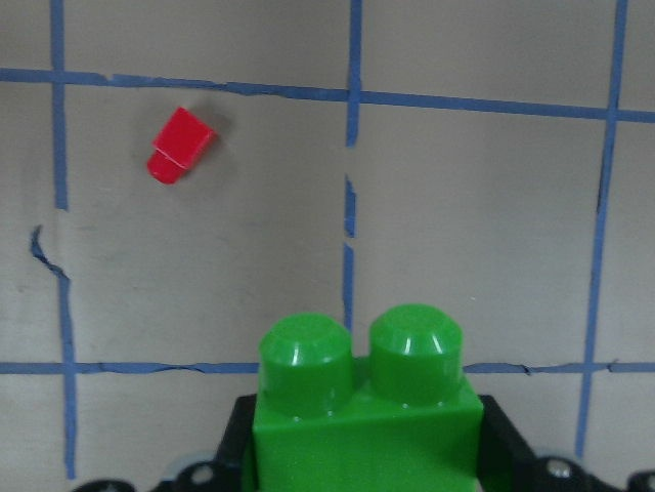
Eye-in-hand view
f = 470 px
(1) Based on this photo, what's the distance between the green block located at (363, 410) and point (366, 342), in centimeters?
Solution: 30.8 centimeters
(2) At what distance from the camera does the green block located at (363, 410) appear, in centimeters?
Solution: 13.1 centimeters
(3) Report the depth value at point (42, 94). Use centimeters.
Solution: 37.5 centimeters
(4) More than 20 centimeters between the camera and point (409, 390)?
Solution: no
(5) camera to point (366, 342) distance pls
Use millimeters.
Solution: 435 millimeters
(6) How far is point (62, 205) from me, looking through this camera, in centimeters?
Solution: 38.8 centimeters
